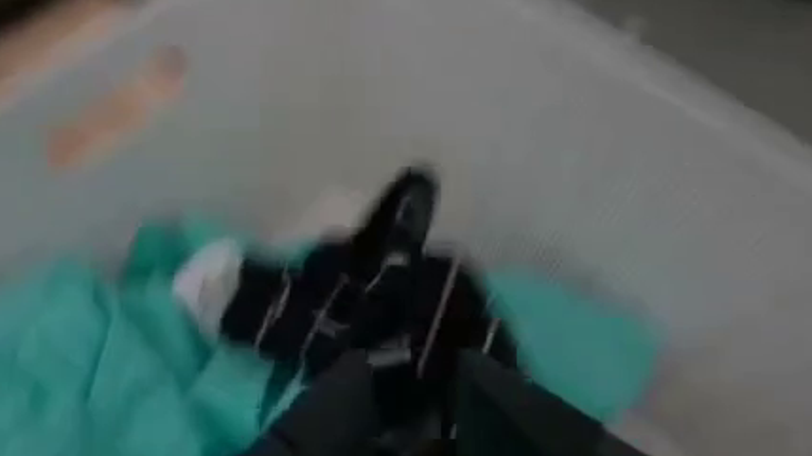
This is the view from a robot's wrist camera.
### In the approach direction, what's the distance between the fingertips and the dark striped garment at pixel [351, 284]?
approximately 13.7 centimeters

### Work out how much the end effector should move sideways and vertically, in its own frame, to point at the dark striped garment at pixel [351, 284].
left: 1.3 centimeters and down: 3.9 centimeters

